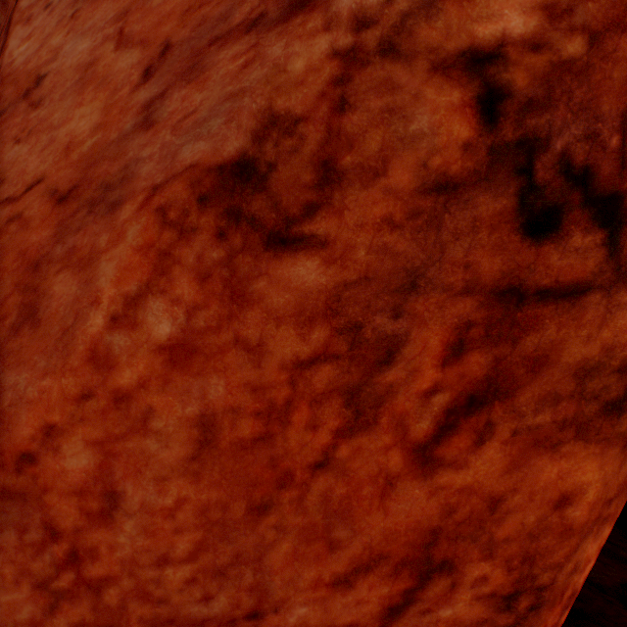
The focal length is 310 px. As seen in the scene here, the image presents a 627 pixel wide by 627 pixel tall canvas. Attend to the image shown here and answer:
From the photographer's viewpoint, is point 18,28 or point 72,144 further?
point 18,28

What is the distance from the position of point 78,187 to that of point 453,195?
7.40 feet

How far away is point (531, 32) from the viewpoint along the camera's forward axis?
143cm

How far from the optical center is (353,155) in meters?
1.46

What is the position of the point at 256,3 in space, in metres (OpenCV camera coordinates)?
(-0.33, -1.76, 1.78)

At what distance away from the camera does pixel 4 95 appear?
10.3ft

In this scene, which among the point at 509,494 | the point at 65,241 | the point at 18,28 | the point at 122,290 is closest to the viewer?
the point at 122,290

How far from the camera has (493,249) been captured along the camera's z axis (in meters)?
1.54

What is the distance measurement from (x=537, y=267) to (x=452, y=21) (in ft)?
4.01

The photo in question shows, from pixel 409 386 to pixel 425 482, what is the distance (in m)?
0.56

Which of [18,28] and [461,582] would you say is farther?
[18,28]

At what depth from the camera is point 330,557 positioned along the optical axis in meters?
1.72

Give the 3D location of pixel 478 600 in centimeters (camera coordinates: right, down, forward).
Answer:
(97, 168, 184)

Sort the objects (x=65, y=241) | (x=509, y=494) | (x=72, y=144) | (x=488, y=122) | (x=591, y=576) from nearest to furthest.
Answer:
1. (x=488, y=122)
2. (x=509, y=494)
3. (x=65, y=241)
4. (x=72, y=144)
5. (x=591, y=576)

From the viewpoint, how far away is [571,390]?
5.50 feet

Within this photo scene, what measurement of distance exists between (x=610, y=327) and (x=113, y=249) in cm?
267

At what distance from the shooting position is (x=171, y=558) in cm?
163

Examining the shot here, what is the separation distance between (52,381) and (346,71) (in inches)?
84.9

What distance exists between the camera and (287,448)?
161 centimetres

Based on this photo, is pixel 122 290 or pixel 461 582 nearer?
pixel 122 290

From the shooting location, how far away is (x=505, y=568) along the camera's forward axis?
1.82 m

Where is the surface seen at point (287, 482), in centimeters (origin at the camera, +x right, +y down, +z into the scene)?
(-14, 88, 163)

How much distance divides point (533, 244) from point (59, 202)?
2.85 m
